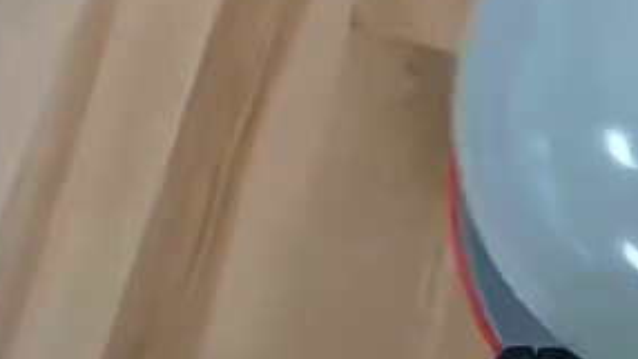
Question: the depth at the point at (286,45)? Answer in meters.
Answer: Its depth is about 0.271 m.

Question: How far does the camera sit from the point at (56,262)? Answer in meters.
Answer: Maybe 0.252 m.

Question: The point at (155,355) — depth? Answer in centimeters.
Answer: Its depth is about 23.8 cm.

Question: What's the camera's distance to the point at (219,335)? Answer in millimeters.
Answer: 237 mm or so.

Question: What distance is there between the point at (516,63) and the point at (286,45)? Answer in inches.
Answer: ~6.5 in

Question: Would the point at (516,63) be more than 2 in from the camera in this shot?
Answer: Yes.

